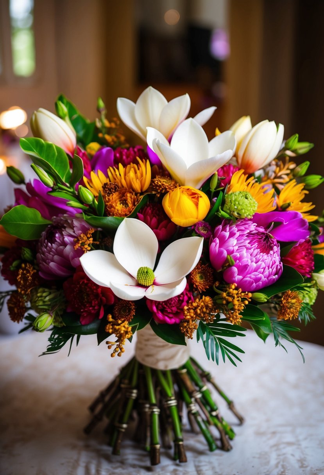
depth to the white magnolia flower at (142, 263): 62.9 cm
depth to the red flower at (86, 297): 60.5 cm
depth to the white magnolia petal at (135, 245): 62.2 cm
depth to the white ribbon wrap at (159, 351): 72.3 cm
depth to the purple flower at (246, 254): 59.1 cm
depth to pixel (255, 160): 66.3 cm
